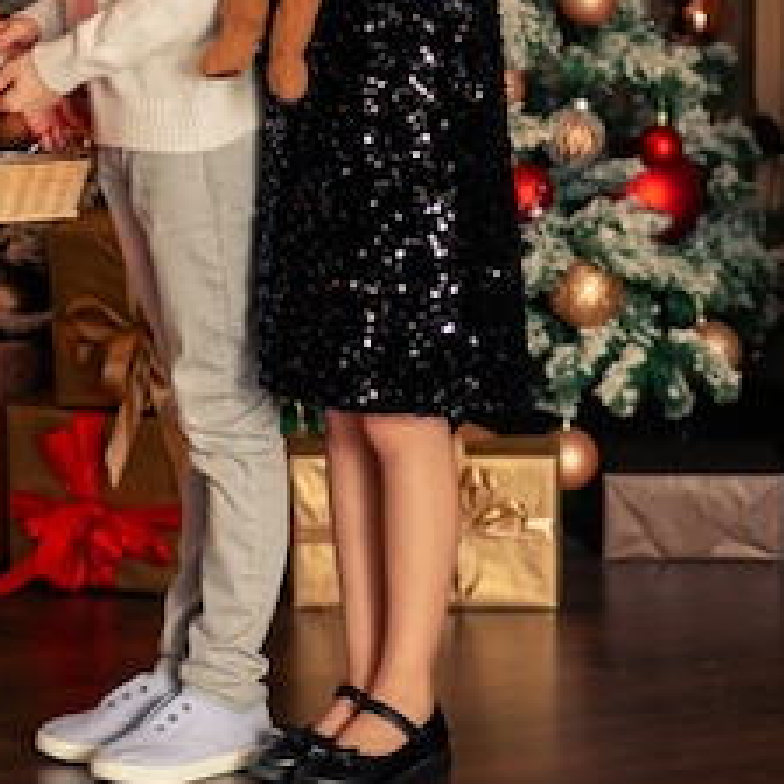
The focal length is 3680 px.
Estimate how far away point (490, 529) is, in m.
4.83
